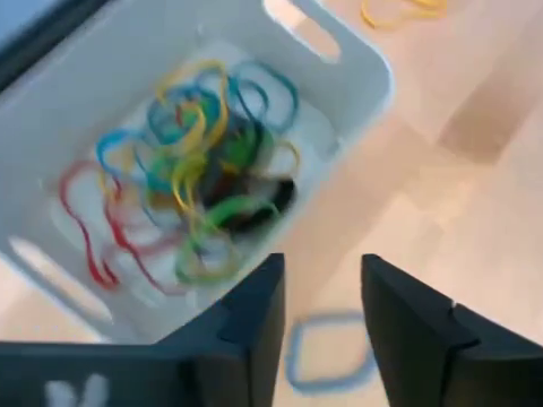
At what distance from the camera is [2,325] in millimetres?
219

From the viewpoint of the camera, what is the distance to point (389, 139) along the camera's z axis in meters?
0.274

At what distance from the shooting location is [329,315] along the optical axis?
0.793 feet

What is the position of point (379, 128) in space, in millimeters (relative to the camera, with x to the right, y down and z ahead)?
(82, -57, 275)

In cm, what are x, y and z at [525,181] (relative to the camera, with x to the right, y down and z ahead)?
(19.8, -1.7, 28.0)

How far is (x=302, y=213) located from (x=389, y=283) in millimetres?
172

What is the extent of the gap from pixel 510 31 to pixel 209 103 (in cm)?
26.9

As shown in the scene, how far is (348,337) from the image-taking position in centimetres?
24.0

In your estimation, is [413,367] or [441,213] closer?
[413,367]

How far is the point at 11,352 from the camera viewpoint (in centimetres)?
3.6

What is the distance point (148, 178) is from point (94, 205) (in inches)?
1.56

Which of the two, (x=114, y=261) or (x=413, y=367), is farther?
(x=114, y=261)

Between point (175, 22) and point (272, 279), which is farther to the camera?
point (175, 22)

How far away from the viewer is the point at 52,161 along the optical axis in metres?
0.217

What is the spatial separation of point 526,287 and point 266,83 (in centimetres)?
24.2

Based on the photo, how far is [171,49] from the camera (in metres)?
0.242

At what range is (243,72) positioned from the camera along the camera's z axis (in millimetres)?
266
